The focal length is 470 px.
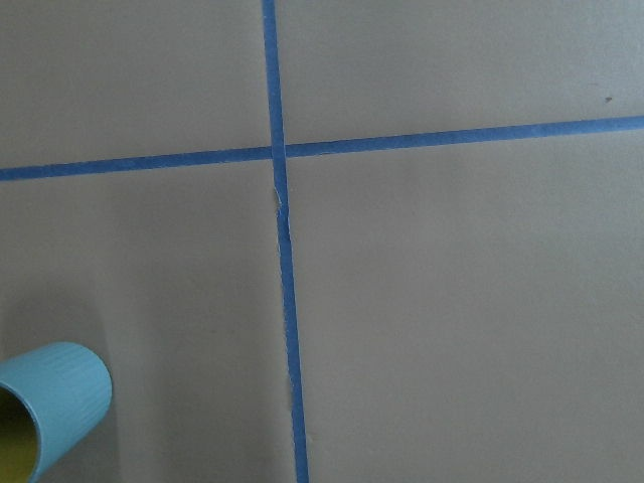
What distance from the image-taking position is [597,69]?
1.181 ft

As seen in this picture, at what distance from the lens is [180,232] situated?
0.370m

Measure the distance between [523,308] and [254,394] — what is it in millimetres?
224

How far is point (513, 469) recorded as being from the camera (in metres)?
0.367

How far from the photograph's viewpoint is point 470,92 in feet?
1.191

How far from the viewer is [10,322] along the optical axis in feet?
1.236

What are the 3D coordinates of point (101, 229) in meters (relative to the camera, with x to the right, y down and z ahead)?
(-0.178, -0.008, 0.372)

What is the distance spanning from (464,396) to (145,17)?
39.2 centimetres

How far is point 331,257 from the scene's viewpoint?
1.208ft

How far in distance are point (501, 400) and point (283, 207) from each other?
0.230 m

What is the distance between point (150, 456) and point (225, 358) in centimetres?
10.1

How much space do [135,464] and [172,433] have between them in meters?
0.040

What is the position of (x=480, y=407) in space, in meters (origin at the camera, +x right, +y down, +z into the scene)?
(0.124, 0.132, 0.367)

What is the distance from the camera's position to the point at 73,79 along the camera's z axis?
1.215ft

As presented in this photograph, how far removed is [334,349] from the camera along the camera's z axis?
36.9cm

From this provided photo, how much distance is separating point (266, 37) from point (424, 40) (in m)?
0.124

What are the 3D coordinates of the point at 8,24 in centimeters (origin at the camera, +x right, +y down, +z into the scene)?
(-25.3, -17.3, 37.1)

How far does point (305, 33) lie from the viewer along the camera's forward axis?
0.365 meters
